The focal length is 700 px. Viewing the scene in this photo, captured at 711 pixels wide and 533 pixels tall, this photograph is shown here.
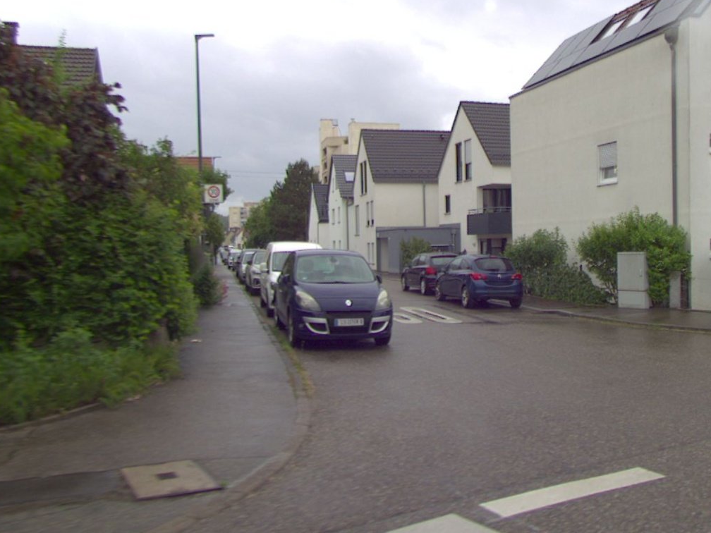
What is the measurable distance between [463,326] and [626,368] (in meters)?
5.35

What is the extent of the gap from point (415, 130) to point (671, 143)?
3210 cm

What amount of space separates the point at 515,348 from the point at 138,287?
19.9 feet

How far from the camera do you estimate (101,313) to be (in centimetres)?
842

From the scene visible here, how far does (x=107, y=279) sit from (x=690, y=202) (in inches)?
598

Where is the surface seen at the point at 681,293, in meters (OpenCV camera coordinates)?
(8.38, 0.67, 17.41)

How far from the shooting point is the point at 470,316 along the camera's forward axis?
16927 millimetres

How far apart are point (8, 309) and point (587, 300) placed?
15.3 meters

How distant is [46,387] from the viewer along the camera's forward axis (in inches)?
269

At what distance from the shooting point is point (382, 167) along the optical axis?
1830 inches

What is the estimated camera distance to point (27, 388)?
660 centimetres

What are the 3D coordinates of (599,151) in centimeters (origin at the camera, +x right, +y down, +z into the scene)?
(782, -355, 2174)

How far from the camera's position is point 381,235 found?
4598 centimetres

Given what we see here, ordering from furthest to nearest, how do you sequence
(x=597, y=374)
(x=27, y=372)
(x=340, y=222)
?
(x=340, y=222)
(x=597, y=374)
(x=27, y=372)

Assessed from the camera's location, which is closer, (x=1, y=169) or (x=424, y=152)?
(x=1, y=169)

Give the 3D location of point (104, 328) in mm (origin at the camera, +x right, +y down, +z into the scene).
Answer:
(-2950, 704, 8599)

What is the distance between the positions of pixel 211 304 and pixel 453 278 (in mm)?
6710

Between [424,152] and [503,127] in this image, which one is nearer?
[503,127]

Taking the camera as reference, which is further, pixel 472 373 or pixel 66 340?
pixel 472 373

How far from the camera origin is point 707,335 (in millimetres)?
13012

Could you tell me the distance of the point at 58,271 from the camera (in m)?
8.47

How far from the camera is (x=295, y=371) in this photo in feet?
29.4

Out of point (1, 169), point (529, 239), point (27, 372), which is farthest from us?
point (529, 239)
